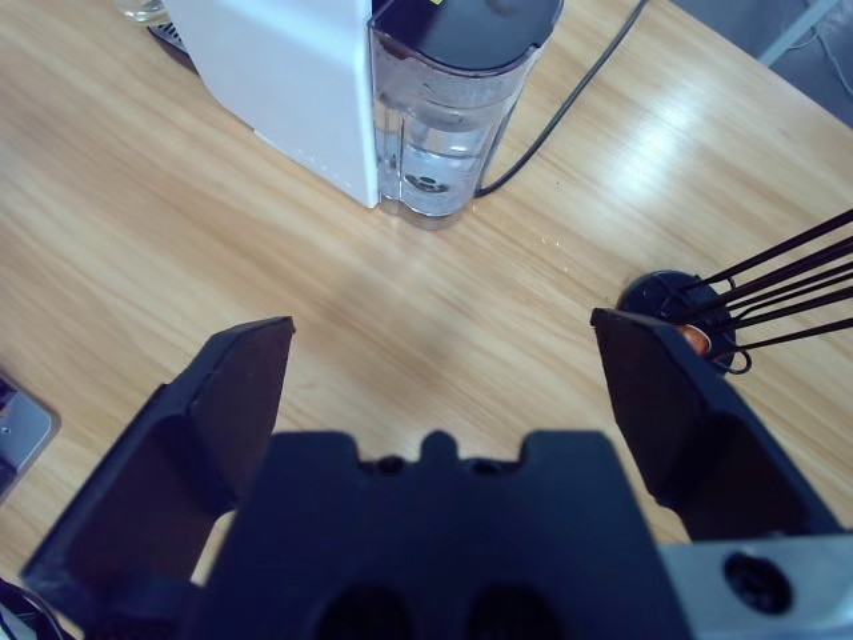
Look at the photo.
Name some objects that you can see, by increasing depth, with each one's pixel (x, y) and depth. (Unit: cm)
white coffee machine: [407, 104]; 21.7 cm
smartphone: [27, 424]; 27.2 cm

